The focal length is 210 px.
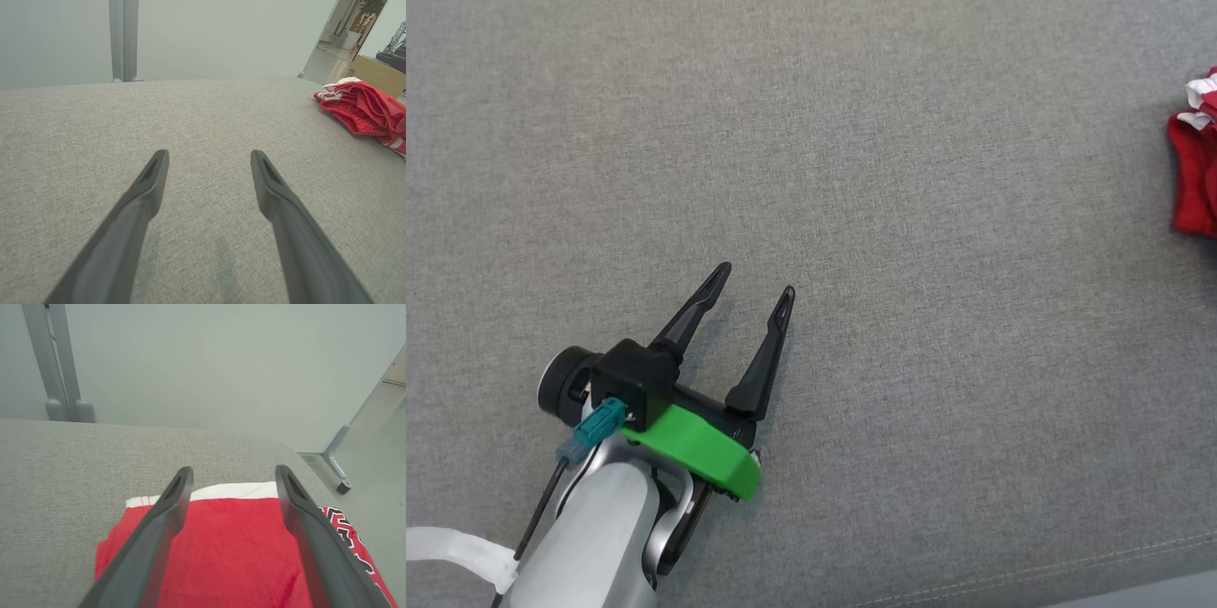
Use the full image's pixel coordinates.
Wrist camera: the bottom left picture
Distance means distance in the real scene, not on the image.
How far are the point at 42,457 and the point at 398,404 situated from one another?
2980mm

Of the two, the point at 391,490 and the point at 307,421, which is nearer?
the point at 307,421

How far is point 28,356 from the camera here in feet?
1.61

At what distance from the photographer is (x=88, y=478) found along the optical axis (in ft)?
0.76

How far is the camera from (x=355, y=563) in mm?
54

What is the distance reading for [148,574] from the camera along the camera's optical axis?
0.06 meters

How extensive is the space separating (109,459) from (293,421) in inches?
26.54

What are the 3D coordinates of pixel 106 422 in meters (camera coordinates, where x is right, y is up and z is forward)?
(-0.277, 0.098, 0.636)

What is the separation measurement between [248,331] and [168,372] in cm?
23.6

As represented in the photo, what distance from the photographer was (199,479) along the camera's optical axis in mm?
257

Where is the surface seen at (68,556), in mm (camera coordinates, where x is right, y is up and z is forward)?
(-103, -77, 169)

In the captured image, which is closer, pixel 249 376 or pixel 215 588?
pixel 215 588

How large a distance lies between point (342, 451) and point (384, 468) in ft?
0.85

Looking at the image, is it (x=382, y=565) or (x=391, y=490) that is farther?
(x=391, y=490)

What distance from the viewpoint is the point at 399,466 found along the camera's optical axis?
3.666ft

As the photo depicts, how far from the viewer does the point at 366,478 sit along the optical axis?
0.99m

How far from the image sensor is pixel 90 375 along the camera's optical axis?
54.5cm

